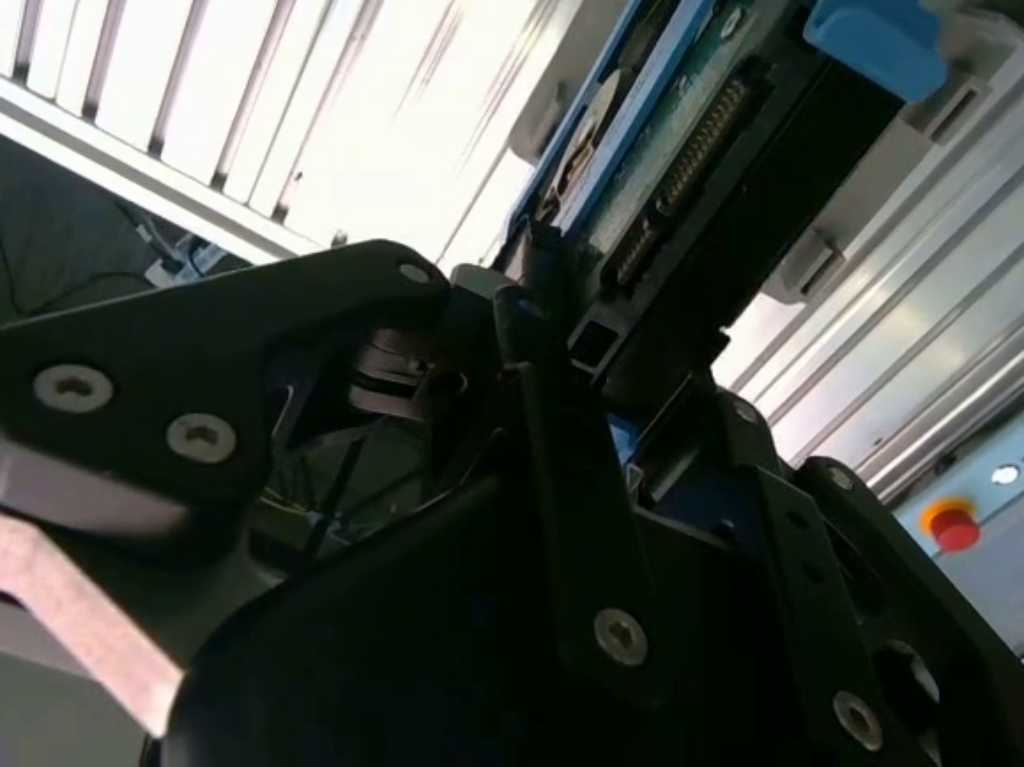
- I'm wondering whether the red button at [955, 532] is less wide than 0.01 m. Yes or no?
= No.
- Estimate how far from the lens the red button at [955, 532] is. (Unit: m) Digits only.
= 0.472
